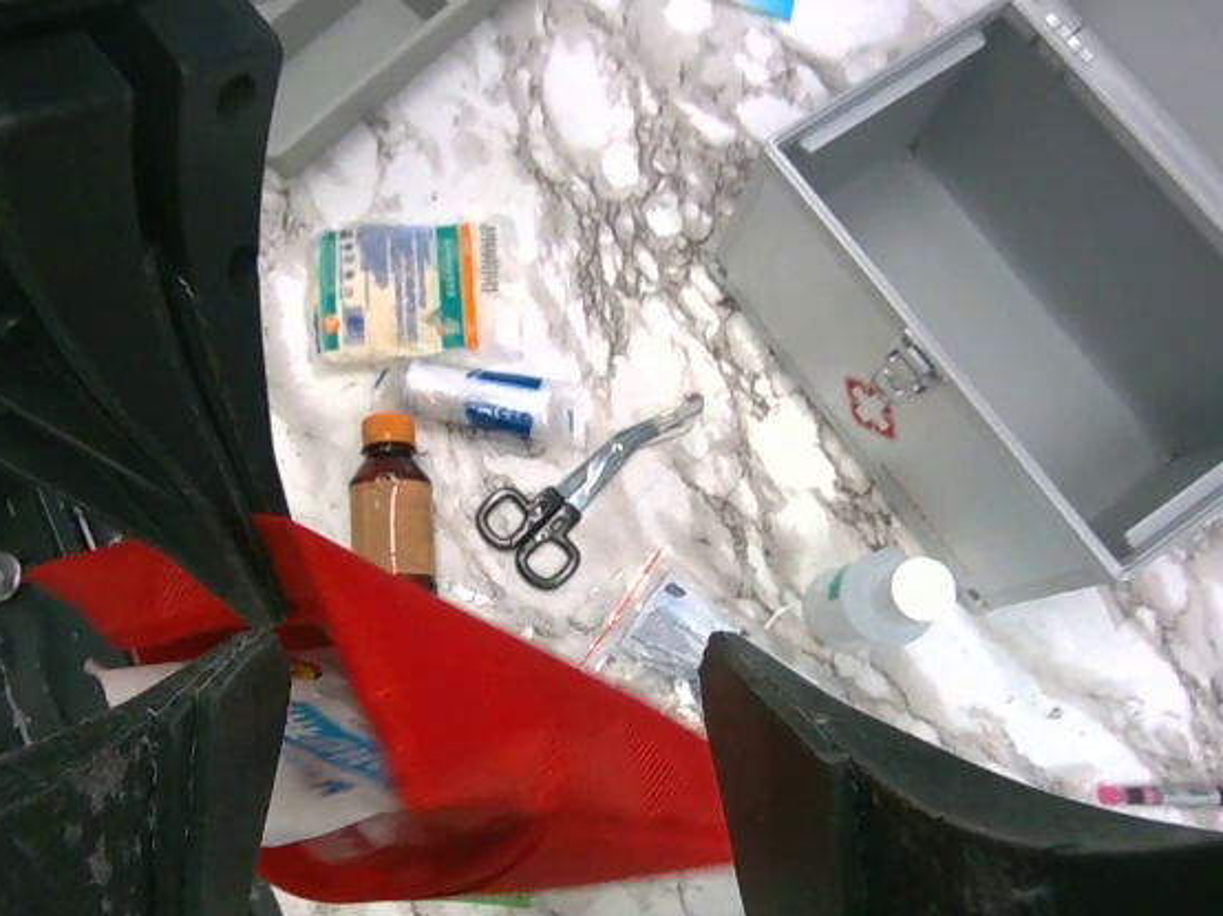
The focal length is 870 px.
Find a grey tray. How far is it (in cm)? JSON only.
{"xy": [352, 49], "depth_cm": 54.3}
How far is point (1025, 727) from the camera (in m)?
0.466
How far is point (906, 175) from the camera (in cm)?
52.9
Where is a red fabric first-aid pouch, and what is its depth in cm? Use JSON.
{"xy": [539, 778], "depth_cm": 14.6}
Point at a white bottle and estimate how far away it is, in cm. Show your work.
Pixel: (881, 601)
Edges: (875, 553), (883, 646)
Apparent size = √((883 - 875)² + (646 - 553)²) = 93 px
True size ≈ 4.4 cm
Depth = focal length × true size / apparent size = 870 × 4.4 / 93 = 41.2 cm
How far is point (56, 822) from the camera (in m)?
0.076
